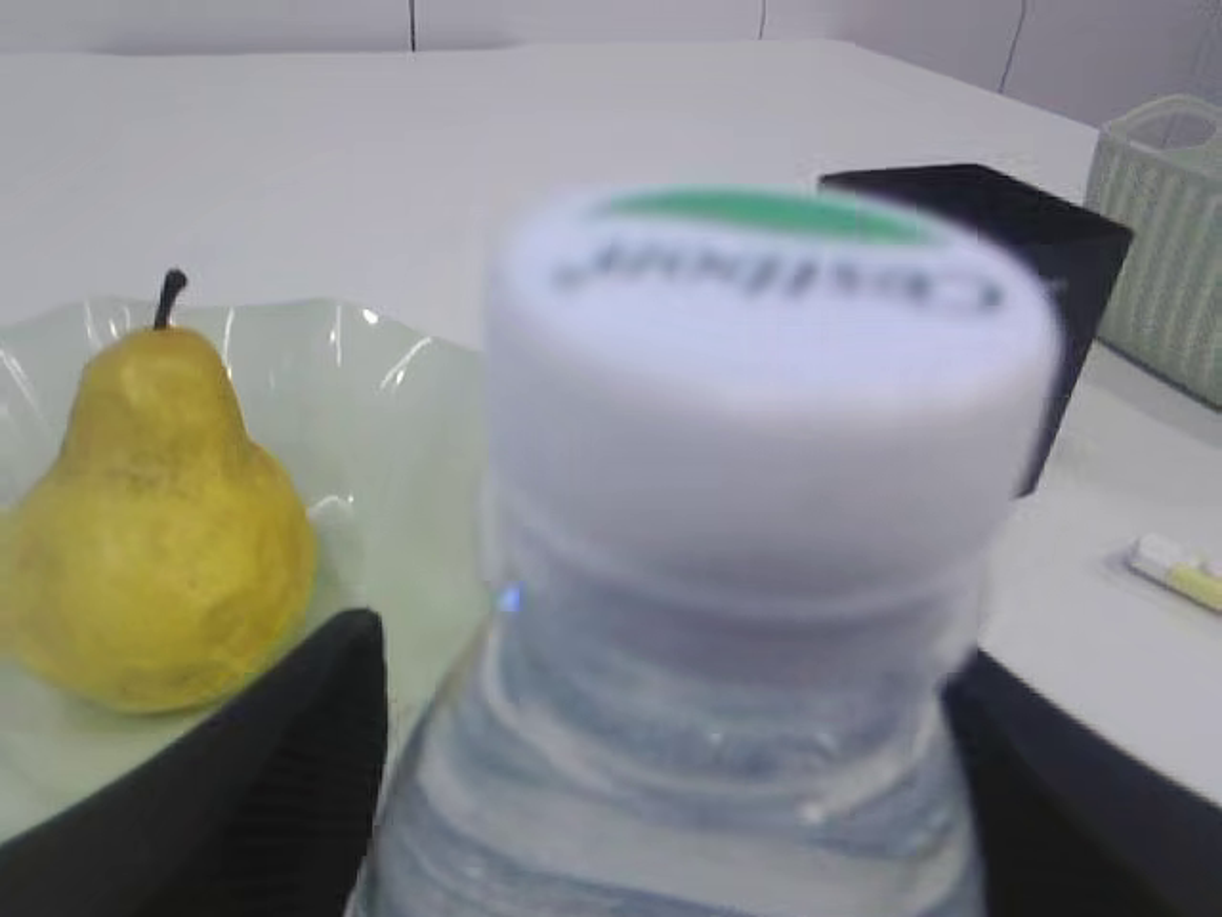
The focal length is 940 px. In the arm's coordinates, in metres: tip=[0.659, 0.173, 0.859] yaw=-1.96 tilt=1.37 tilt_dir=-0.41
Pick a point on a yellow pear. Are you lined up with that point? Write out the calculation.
Yellow pear: pixel (163, 537)
Spot straight below the gripper: below the picture
Offset right in the picture ≈ -0.099 m
Offset up in the picture ≈ 0.080 m
Picture right, in the arm's axes = (cos(yaw), sin(yaw)) = (cos(-1.96), sin(-1.96)) = (-0.379, -0.925)
Picture up, in the arm's axes = (-sin(yaw), cos(yaw)) = (0.925, -0.379)
Move = offset right * picture right + offset up * picture up = -0.099 * (-0.379, -0.925) + 0.080 * (0.925, -0.379) = (0.112, 0.061) m
Target = tip + move = (0.659, 0.173) + (0.112, 0.061) = (0.771, 0.234) m
Distance to move = sqrt(0.112^2 + 0.061^2) = 0.128 m
Lined up (within 0.02 m)? 0.128 >= 0.02, so no
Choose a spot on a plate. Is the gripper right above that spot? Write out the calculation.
Plate: pixel (411, 440)
Spot straight below the gripper: below the picture
Offset right in the picture ≈ -0.060 m
Offset up in the picture ≈ 0.168 m
Picture right, in the arm's axes = (cos(yaw), sin(yaw)) = (cos(-1.96), sin(-1.96)) = (-0.379, -0.925)
Picture up, in the arm's axes = (-sin(yaw), cos(yaw)) = (0.925, -0.379)
Move = offset right * picture right + offset up * picture up = -0.060 * (-0.379, -0.925) + 0.168 * (0.925, -0.379) = (0.178, -0.008) m
Target = tip + move = (0.659, 0.173) + (0.178, -0.008) = (0.837, 0.165) m
Distance to move = sqrt(0.178^2 + (-0.008)^2) = 0.178 m
Lined up (within 0.02 m)? 0.178 >= 0.02, so no
